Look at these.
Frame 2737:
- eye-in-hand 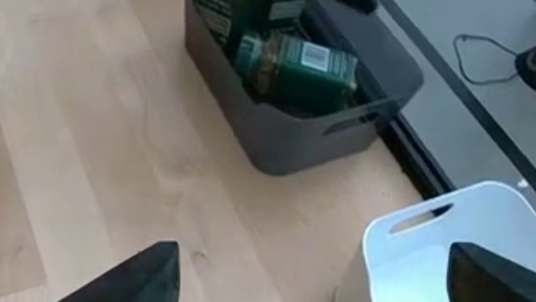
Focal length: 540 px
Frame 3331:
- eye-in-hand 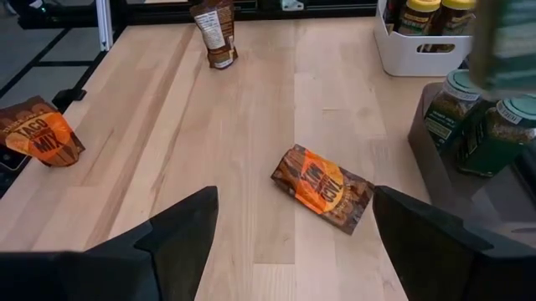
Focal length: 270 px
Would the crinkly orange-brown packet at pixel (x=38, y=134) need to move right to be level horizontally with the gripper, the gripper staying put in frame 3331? yep
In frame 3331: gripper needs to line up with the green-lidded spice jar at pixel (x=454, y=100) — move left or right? right
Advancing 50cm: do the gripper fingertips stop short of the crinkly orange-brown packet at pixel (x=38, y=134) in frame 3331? nope
